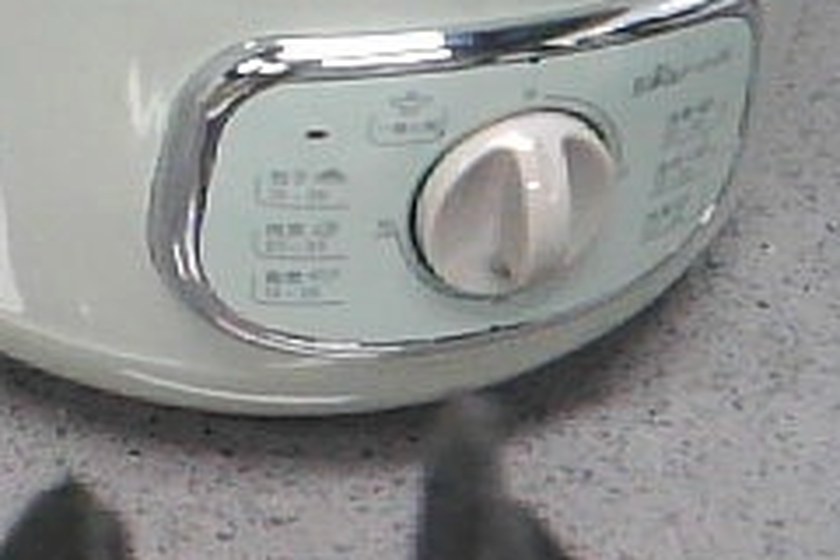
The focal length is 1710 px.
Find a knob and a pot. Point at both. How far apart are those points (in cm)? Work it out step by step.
Knob: pixel (516, 194), depth ≈ 30.6 cm
Pot: pixel (197, 141), depth ≈ 30.0 cm
Offset in the image plane ≈ 5.7 cm
Depth offset = 30.6 - 30.0 = 0.6 cm
Total distance = √(offset in the image plane² + depth offset²) = √(5.7² + 0.6²) = 5.7 cm
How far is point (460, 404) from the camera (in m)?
0.39
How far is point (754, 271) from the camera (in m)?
0.43
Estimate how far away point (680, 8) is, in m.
0.31
